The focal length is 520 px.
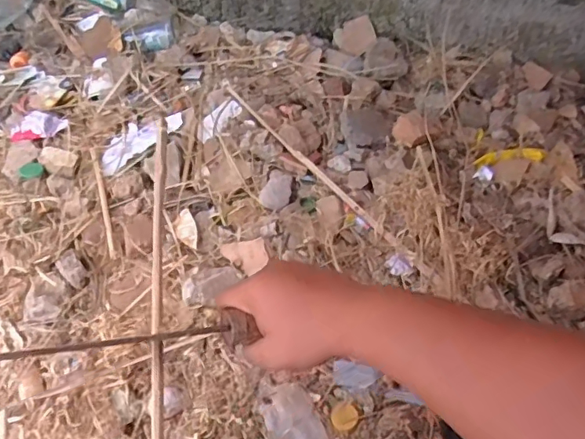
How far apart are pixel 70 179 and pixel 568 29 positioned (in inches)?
42.04

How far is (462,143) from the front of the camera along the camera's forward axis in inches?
40.63

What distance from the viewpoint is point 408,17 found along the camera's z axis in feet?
3.775

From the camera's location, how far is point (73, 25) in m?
1.254

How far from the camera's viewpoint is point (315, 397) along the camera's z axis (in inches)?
30.44

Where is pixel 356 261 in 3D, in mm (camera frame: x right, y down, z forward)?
(106, 70, 868)

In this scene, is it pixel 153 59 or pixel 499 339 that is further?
pixel 153 59

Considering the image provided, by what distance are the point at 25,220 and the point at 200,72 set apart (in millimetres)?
483

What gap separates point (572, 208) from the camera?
34.28 inches

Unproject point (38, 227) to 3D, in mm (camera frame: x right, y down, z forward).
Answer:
(-457, 15, 937)

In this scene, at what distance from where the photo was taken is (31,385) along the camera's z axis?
0.786 metres

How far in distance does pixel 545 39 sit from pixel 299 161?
609 mm

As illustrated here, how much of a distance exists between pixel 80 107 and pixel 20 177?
0.202 meters

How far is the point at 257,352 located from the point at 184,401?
40.0cm

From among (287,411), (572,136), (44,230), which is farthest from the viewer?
(572,136)

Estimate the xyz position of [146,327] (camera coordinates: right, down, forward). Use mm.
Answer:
(-227, 167, 809)

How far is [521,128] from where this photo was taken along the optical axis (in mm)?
1034

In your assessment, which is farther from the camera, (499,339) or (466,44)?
(466,44)

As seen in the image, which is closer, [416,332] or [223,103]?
[416,332]

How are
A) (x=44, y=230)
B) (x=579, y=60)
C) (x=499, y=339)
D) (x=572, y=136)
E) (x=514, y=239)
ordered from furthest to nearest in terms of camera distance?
(x=579, y=60) > (x=572, y=136) > (x=44, y=230) > (x=514, y=239) > (x=499, y=339)

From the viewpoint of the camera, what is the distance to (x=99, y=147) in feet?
3.421

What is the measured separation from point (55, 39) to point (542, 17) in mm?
1093

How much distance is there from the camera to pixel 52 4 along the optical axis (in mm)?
1306
